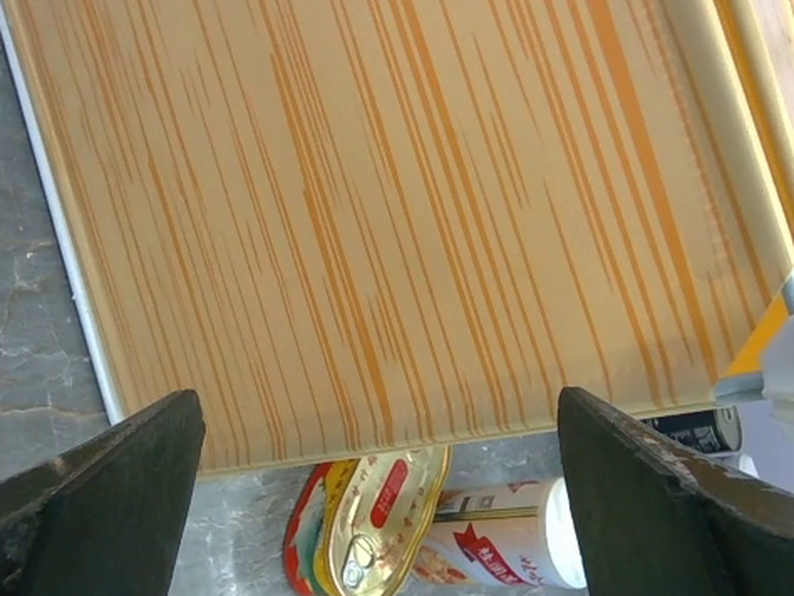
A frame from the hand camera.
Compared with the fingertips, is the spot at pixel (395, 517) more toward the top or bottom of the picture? Bottom.
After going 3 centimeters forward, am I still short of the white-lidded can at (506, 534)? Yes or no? Yes.
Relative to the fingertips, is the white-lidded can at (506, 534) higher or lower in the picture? Lower.
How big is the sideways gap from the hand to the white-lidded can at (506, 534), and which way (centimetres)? right by 7.7
